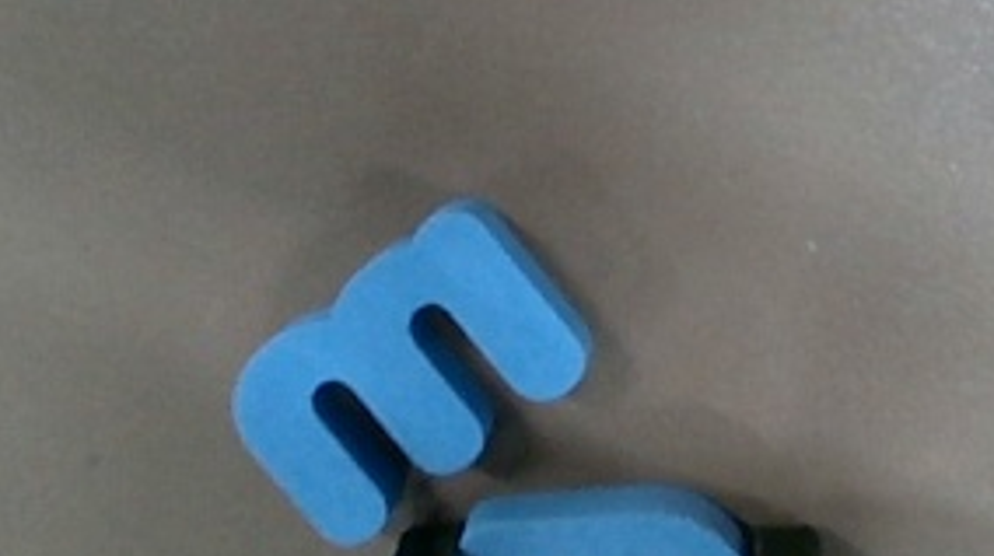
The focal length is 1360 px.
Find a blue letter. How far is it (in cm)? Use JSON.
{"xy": [369, 347], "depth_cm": 14.6}
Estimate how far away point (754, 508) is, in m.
0.157
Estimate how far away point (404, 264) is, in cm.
14.5
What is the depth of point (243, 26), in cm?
15.0
